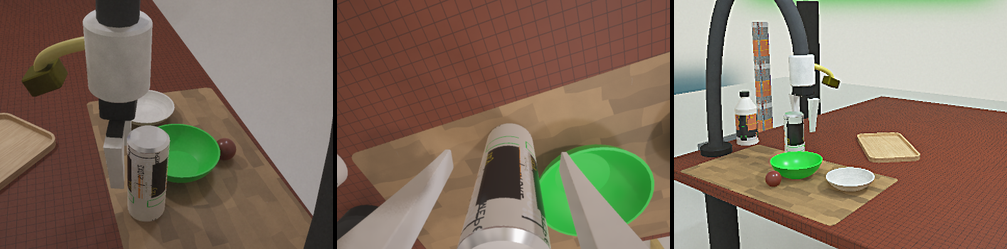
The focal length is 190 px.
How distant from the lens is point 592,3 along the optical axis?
0.160 meters

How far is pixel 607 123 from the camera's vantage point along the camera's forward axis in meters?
0.205

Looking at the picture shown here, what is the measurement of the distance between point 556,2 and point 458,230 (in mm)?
318

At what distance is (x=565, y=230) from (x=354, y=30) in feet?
1.008

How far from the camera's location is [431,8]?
0.560ft

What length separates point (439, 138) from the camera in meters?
0.225

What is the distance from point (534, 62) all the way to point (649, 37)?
10.9 centimetres

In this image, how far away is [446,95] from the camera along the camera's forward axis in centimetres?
20.4

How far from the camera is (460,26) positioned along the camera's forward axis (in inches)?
6.89

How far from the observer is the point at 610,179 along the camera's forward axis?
230 mm

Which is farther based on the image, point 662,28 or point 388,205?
point 662,28

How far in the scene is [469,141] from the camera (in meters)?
0.225

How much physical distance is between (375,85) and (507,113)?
0.460 feet

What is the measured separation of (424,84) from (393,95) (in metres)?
0.037

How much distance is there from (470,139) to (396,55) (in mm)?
112

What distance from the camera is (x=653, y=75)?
0.180 meters

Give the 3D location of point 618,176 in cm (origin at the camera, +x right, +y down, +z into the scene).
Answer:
(14.2, 6.4, 22.2)

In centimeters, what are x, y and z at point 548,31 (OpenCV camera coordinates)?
(4.1, -8.6, 17.1)

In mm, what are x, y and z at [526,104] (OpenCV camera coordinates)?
(25, -21, 202)
